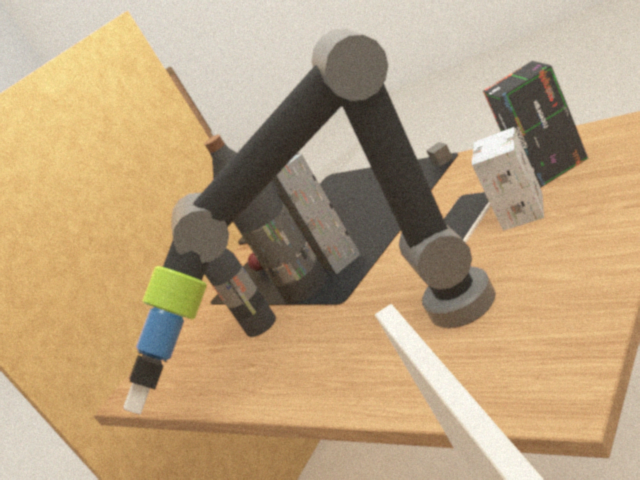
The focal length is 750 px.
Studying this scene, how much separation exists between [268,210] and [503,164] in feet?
1.240

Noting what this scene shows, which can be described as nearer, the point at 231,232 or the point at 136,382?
the point at 136,382

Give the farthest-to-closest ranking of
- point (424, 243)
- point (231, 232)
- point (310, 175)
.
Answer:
point (231, 232) → point (310, 175) → point (424, 243)

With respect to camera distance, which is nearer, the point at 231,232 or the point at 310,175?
the point at 310,175

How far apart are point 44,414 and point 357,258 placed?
26.10 inches

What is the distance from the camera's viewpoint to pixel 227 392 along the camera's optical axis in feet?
3.825

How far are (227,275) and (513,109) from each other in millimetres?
520

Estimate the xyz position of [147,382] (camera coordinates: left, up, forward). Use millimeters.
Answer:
(227, -187, 983)

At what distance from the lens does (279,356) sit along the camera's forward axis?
1.177 m

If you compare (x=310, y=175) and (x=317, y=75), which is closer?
(x=317, y=75)

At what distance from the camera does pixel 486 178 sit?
1111 mm

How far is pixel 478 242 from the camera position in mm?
1162

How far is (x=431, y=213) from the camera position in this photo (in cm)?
95.5

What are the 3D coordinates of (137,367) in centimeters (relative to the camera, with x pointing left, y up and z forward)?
(23.9, -16.7, 98.1)

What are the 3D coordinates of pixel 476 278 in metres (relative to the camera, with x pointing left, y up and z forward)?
(-0.213, -0.052, 1.019)

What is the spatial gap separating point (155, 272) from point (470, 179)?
624mm

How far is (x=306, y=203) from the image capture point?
125.1 centimetres

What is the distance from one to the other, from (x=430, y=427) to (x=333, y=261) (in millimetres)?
467

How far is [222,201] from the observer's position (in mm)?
977

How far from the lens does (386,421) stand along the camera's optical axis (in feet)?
3.034

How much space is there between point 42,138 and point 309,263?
0.616 m

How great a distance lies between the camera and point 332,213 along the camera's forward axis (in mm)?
1278

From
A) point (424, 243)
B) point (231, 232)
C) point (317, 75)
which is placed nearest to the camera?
point (317, 75)
